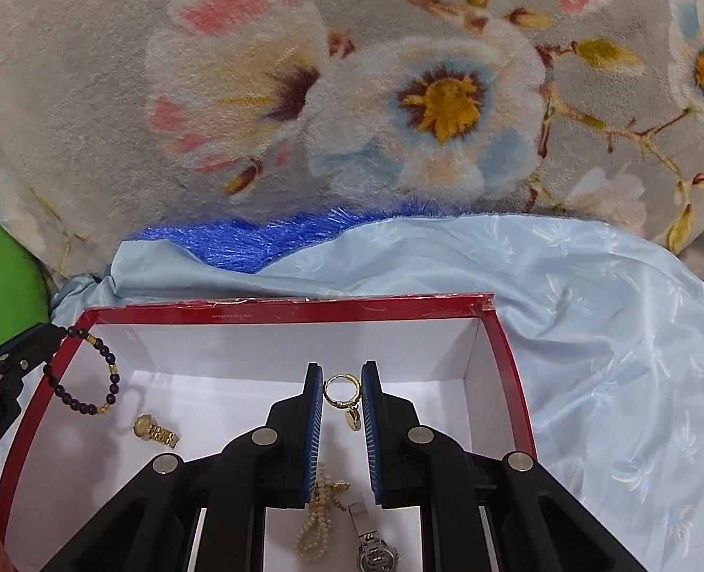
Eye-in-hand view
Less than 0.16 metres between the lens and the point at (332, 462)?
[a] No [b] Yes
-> a
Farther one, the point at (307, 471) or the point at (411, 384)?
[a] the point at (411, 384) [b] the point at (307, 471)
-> a
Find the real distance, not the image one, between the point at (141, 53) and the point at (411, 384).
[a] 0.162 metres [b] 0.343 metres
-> b
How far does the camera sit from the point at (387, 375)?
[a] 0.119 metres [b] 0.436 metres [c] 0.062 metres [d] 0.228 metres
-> d
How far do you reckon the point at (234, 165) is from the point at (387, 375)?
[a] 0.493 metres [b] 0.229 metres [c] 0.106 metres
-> b
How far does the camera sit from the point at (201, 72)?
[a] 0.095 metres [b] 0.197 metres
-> b
